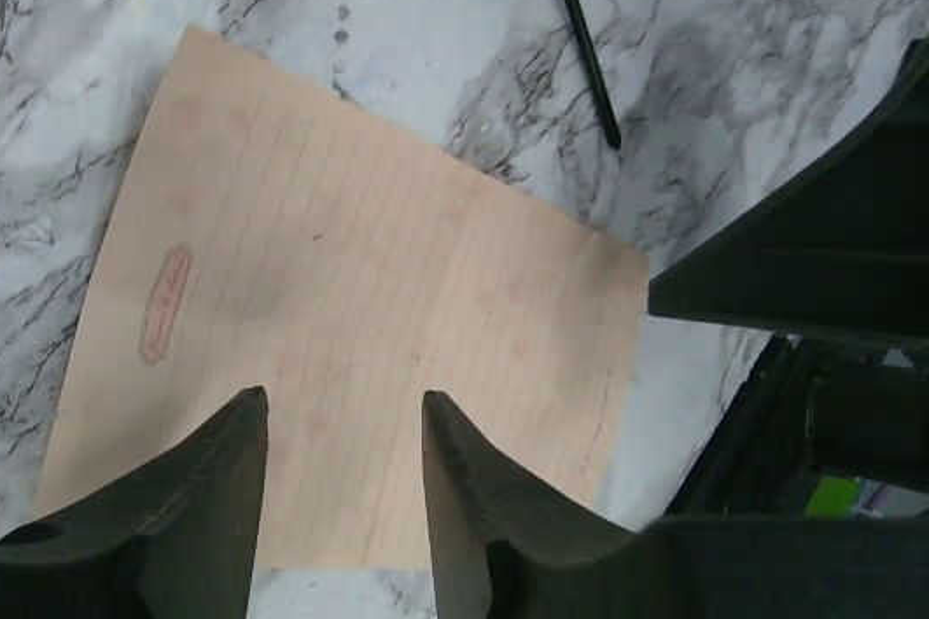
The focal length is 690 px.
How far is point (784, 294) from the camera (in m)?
0.205
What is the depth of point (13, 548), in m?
0.068
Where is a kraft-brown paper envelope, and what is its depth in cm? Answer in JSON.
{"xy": [301, 250], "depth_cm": 21.0}
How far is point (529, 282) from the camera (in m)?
0.264
